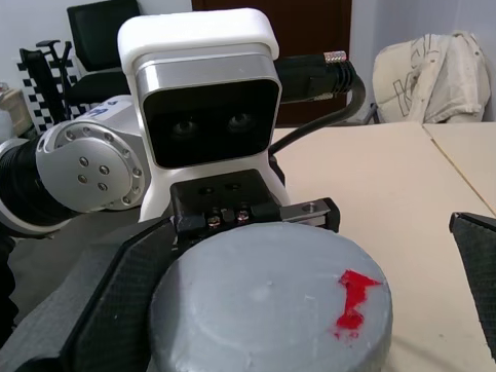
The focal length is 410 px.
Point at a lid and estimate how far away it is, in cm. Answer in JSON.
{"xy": [273, 315], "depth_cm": 7.3}
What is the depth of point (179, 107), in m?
0.119
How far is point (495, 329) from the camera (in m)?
0.081
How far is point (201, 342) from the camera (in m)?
0.071
